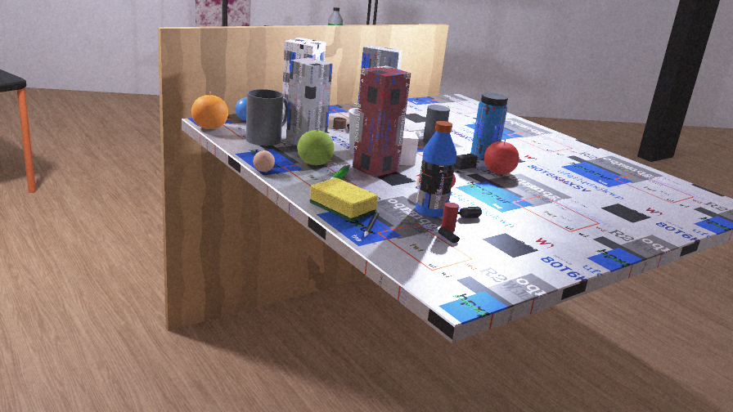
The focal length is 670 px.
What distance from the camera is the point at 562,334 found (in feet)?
7.073

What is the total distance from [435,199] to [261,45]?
81.0cm

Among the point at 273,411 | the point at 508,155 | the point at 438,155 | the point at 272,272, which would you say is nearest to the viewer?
the point at 438,155

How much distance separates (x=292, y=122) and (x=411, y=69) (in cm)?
72.1

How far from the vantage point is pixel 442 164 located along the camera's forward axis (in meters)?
1.200

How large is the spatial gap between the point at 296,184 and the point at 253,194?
0.668 m

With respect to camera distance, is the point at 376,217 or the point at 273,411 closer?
the point at 376,217

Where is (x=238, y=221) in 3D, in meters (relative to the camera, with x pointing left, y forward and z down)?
(0.373, 1.965, 0.044)

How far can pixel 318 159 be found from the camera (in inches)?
54.91

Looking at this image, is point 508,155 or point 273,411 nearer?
point 508,155

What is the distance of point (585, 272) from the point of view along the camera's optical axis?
109.5 cm

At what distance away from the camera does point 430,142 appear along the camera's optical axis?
120.7 centimetres

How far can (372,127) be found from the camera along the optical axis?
1366 mm

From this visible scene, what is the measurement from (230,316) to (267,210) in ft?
1.160

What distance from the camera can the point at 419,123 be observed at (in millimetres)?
1787

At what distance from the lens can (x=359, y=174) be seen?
1402mm

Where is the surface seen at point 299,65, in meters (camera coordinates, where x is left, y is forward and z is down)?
(0.144, 1.459, -0.304)

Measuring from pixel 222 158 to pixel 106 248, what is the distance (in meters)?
1.125

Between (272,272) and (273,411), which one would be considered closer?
(273,411)

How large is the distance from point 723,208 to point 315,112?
89.8 cm

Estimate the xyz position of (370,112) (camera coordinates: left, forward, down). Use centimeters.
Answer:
(-0.9, 136.0, -18.9)

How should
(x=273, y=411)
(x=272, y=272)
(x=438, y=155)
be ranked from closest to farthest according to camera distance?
(x=438, y=155) < (x=273, y=411) < (x=272, y=272)

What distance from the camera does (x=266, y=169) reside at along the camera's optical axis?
53.07 inches
